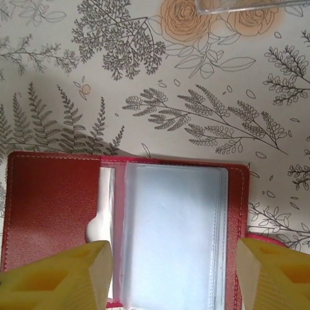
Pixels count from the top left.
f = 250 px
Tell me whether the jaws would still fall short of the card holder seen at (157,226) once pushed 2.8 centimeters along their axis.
yes

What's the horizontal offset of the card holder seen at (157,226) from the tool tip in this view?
left 0.4 inches

